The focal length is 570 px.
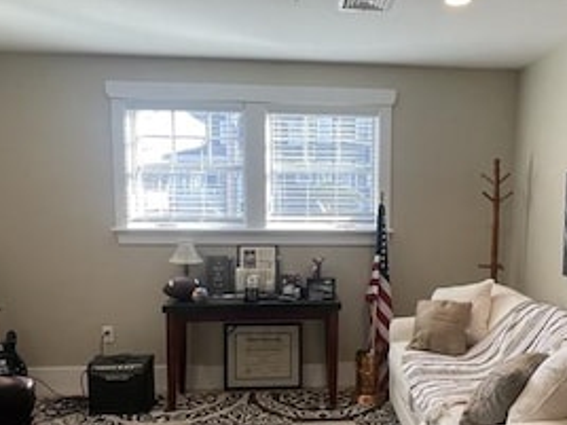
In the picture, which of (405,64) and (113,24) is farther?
(405,64)

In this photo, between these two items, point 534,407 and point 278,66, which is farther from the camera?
point 278,66

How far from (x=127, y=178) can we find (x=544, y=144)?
3015mm

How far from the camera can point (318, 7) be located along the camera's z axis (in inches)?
122

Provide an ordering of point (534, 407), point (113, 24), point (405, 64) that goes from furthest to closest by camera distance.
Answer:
point (405, 64) > point (113, 24) > point (534, 407)

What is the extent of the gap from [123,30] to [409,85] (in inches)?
79.3

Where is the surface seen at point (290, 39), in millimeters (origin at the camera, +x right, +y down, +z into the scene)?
(78, -1070, 3737)

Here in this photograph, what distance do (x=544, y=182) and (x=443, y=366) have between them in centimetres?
154

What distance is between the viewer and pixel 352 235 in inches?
172

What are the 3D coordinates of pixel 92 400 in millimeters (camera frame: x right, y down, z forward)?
(-1242, 1274, 3896)

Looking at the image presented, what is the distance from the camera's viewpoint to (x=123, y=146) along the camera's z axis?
14.5 feet

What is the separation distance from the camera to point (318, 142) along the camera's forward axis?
174 inches

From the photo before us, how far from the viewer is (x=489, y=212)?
4.38 meters

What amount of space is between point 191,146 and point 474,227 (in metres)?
2.27

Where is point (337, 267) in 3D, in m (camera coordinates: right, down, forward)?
(0.44, 0.45, 4.40)

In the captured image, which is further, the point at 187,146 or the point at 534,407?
the point at 187,146

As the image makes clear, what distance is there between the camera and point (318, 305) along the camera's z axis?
397 centimetres

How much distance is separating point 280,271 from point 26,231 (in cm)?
186

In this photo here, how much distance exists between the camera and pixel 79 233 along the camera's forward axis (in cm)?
445

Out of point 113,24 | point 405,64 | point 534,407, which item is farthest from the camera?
point 405,64

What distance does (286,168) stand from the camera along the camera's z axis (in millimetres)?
4446

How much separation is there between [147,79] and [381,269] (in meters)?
2.18

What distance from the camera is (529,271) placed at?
3948mm
